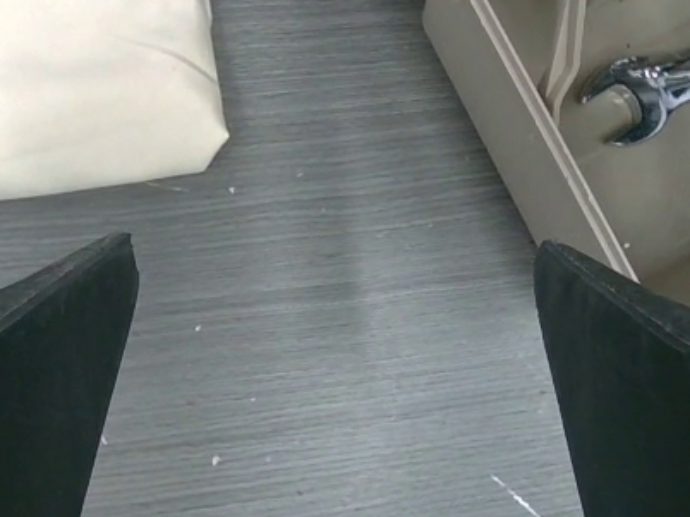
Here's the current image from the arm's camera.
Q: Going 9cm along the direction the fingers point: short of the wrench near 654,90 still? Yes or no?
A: Yes
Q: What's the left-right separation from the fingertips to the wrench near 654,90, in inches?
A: Lining my fingers up with the wrench near 654,90 takes a sideways move of 6.9in to the right.
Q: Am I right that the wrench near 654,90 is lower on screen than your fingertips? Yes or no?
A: No.
